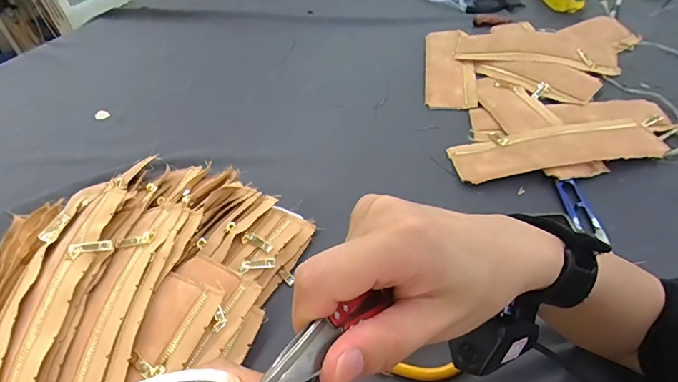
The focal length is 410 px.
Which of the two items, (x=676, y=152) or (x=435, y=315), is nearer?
(x=435, y=315)

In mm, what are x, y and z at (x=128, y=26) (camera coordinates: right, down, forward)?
(-474, -370, 937)

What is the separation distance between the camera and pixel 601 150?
0.503 m

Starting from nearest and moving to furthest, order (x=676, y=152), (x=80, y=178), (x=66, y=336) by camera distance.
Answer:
(x=66, y=336) → (x=676, y=152) → (x=80, y=178)

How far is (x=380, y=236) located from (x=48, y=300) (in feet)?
1.081

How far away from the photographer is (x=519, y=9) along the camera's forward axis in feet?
2.654

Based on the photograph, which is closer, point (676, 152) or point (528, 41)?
point (676, 152)

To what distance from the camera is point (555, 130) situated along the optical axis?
21.71 inches

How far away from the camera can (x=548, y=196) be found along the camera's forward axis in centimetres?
48.2

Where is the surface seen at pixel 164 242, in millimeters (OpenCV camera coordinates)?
(-168, 50, 397)

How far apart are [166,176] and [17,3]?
221.6cm

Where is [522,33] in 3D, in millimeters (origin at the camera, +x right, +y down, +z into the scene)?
(319, -274, 721)

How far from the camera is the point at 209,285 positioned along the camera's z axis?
1.238 feet

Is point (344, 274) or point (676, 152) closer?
point (344, 274)

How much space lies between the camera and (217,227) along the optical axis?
442mm

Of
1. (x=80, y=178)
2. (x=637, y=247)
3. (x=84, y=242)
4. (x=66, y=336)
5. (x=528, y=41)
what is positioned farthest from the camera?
(x=528, y=41)

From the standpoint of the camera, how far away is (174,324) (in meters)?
0.354

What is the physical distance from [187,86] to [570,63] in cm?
64.7

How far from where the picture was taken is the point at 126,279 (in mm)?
368

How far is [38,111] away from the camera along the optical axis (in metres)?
0.714

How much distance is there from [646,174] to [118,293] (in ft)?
1.924

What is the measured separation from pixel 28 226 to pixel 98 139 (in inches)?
11.00

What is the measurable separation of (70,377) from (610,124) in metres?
0.660
